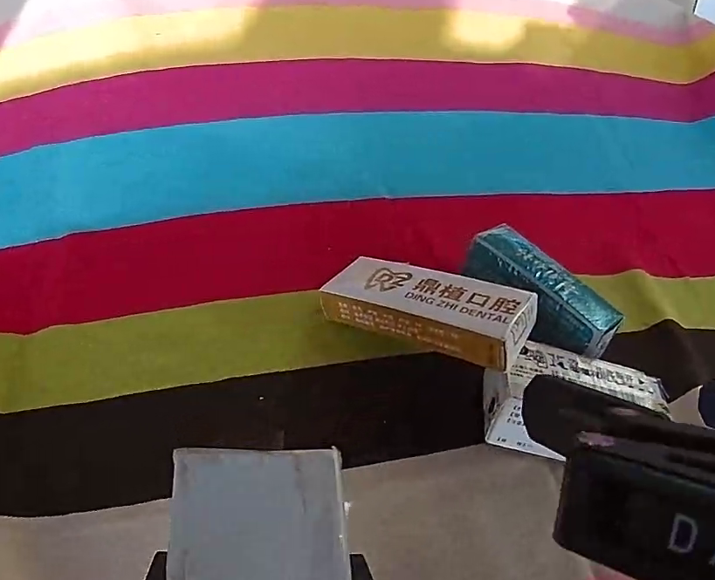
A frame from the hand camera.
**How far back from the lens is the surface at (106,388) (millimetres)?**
178 millimetres

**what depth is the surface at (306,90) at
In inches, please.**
12.2 inches

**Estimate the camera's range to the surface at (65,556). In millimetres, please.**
129 millimetres

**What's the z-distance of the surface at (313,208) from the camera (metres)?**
0.276 metres

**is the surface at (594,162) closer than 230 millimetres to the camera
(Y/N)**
N

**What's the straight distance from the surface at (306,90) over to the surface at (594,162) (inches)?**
7.6 inches

